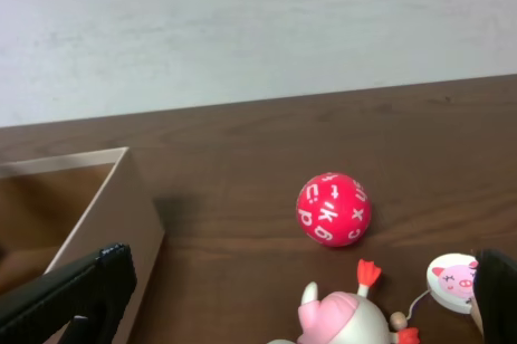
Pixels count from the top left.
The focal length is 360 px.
How much do the fingers need to go left or right to get in line with the red ball (m)?
Right by 0.025 m.
From the tips of the fingers, how far forward along the approach axis is the red ball (m)?
0.167 m.
